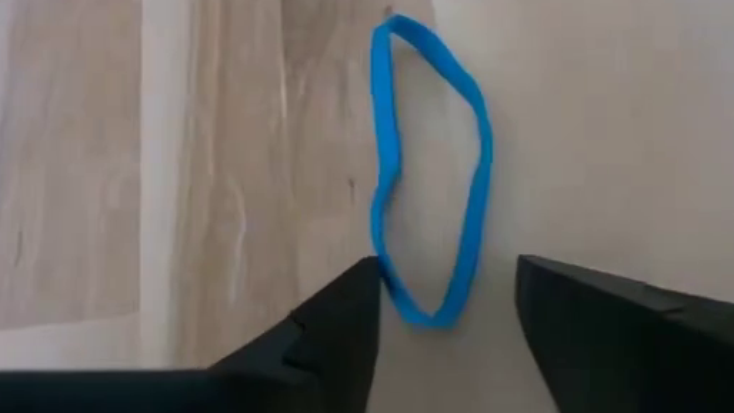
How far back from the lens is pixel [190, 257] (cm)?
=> Somewhere near 12.6 centimeters.
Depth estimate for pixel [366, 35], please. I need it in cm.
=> Pixel [366, 35] sits about 12.8 centimeters away.
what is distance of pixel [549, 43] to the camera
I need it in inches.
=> I'd estimate 4.6 inches.
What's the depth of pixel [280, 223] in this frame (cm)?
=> Close to 12.3 centimeters.
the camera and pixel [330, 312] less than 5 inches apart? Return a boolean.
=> true
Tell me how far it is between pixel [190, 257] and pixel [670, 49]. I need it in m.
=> Straight line: 0.136 meters.
